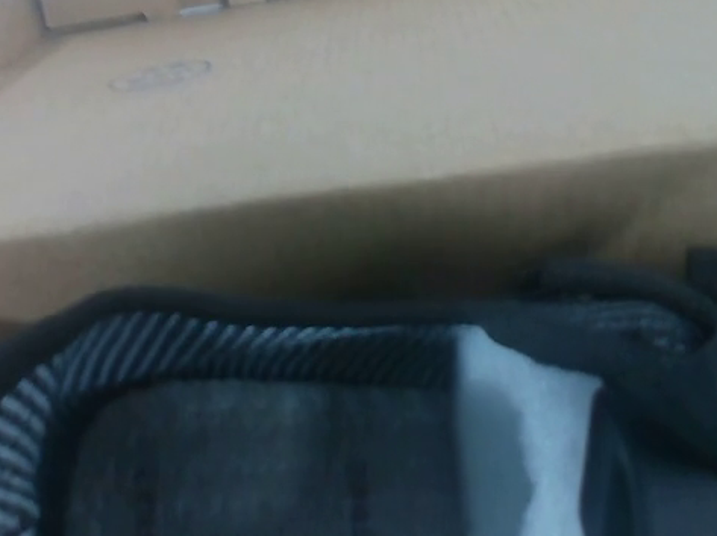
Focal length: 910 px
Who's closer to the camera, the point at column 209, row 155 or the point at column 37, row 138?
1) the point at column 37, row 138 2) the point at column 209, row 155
2)

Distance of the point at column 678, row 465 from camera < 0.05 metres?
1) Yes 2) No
2)

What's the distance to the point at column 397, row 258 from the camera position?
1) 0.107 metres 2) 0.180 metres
2)

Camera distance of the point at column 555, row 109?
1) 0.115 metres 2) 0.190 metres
2)

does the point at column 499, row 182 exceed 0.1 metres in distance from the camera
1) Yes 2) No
1)

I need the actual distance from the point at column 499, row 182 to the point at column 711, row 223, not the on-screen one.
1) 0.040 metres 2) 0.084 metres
1)

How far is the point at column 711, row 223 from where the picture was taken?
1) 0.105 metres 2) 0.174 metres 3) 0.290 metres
2)

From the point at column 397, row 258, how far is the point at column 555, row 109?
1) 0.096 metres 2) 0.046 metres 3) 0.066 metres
2)

